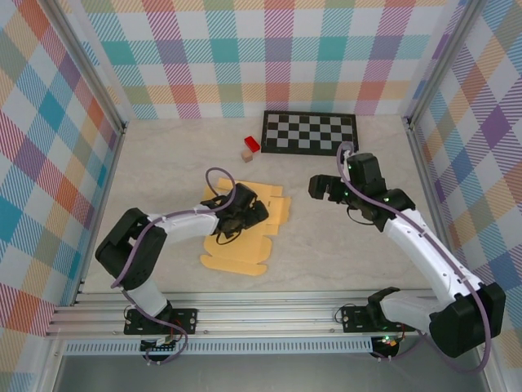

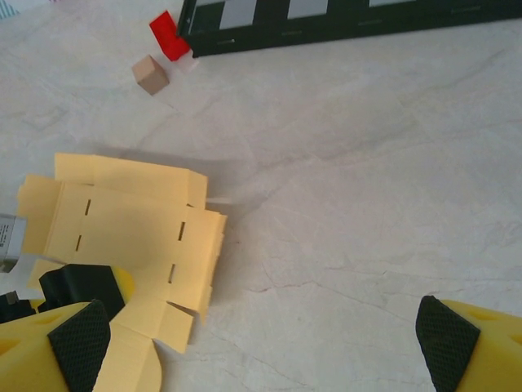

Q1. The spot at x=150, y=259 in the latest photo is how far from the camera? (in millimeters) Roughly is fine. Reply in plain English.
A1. The distance from the camera to the spot at x=150, y=259 in the latest photo is 338 mm.

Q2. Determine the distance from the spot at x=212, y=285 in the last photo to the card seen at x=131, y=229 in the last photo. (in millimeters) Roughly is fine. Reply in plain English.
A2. Going straight from the spot at x=212, y=285 in the last photo to the card seen at x=131, y=229 in the last photo covers 111 mm.

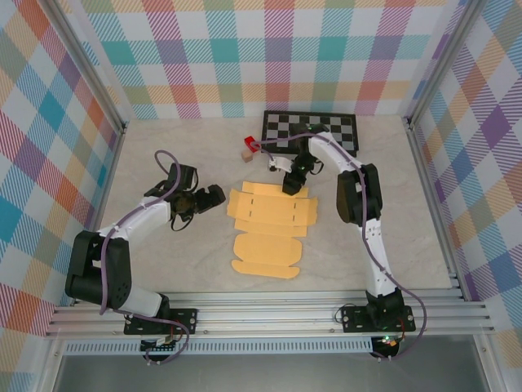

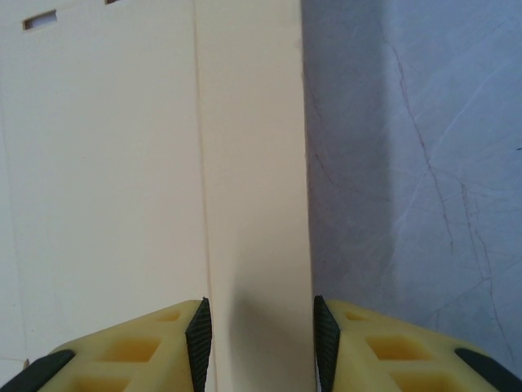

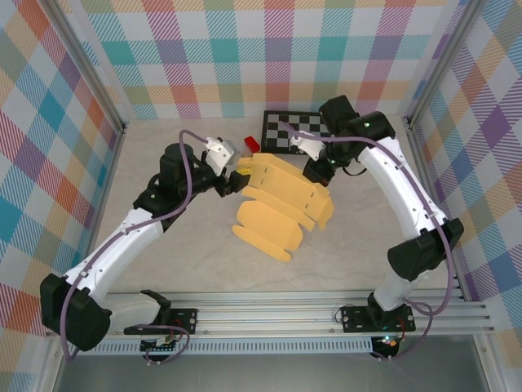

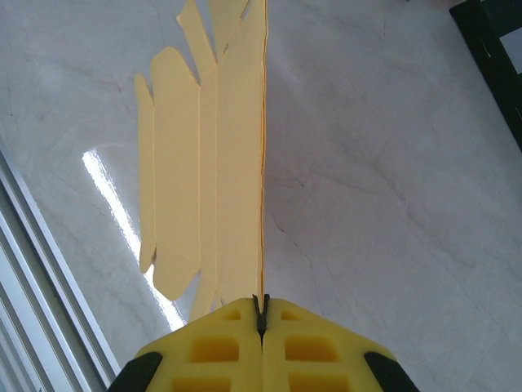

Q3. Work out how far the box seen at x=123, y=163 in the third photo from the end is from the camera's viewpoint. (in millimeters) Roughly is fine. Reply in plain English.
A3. The depth at the box seen at x=123, y=163 in the third photo from the end is 125 mm.

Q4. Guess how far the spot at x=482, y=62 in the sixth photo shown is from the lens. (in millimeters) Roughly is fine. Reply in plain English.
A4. The camera is separated from the spot at x=482, y=62 in the sixth photo shown by 336 mm.

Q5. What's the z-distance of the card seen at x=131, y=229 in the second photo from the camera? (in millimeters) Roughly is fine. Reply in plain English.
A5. The card seen at x=131, y=229 in the second photo appears at a camera distance of 350 mm.

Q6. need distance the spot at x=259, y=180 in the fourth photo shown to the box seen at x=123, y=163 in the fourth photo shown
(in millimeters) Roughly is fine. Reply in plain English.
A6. From the spot at x=259, y=180 in the fourth photo shown to the box seen at x=123, y=163 in the fourth photo shown it is 62 mm.

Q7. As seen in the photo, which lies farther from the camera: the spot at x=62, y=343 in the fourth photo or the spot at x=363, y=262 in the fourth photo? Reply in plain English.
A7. Of the spot at x=62, y=343 in the fourth photo and the spot at x=363, y=262 in the fourth photo, the one with the larger depth is the spot at x=62, y=343 in the fourth photo.

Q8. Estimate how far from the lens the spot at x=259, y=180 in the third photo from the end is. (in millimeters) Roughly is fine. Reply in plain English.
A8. The spot at x=259, y=180 in the third photo from the end lies at roughly 94 mm from the camera.

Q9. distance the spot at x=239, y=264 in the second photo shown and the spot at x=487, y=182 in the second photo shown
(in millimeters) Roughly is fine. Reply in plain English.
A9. The straight-line distance between the spot at x=239, y=264 in the second photo shown and the spot at x=487, y=182 in the second photo shown is 226 mm.

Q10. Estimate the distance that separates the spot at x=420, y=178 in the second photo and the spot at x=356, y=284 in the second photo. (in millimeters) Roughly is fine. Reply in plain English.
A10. Measured point to point, the spot at x=420, y=178 in the second photo and the spot at x=356, y=284 in the second photo are 107 mm apart.

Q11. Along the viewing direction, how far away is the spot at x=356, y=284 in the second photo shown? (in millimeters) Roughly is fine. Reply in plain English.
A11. The spot at x=356, y=284 in the second photo shown sits 272 mm from the camera.

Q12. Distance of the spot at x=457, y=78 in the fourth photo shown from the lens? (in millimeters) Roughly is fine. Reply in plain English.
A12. The spot at x=457, y=78 in the fourth photo shown has a depth from the camera of 93 mm.

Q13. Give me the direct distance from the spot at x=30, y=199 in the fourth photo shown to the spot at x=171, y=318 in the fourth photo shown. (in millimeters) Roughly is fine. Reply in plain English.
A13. The spot at x=30, y=199 in the fourth photo shown and the spot at x=171, y=318 in the fourth photo shown sit about 105 mm from each other.

